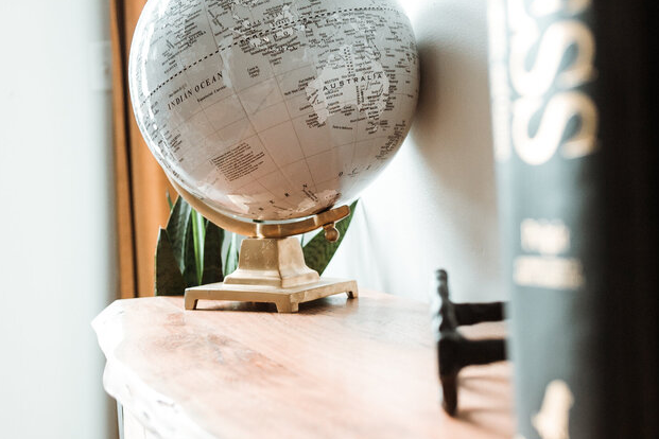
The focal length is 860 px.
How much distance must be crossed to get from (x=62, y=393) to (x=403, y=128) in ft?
6.11

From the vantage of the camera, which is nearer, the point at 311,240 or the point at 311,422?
the point at 311,422

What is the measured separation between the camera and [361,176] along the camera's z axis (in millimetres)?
860

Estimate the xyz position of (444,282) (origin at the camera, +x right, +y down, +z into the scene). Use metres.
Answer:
(0.06, 0.04, 0.49)

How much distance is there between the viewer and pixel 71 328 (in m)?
2.44

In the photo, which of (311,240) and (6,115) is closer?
(311,240)

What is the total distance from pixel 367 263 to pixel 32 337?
5.12 ft

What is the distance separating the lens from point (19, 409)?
2396 millimetres

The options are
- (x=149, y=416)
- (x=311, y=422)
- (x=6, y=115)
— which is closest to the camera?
(x=311, y=422)

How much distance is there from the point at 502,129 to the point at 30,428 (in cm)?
237

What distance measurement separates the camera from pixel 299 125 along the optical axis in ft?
2.58

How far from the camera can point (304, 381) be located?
53 centimetres

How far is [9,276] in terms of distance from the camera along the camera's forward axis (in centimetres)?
239

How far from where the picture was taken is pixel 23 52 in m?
2.42

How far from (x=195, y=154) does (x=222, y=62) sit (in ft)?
0.32

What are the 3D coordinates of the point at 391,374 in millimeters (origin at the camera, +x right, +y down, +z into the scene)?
(39, 98, 542)

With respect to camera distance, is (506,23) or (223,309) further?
(223,309)

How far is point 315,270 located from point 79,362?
159cm

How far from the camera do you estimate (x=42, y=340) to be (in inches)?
95.1

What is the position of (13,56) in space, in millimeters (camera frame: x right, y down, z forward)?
(-879, -452, 2408)

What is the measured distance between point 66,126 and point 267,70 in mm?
1862

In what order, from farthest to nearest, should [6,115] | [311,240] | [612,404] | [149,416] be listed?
[6,115], [311,240], [149,416], [612,404]

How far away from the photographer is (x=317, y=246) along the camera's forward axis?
1.08 metres
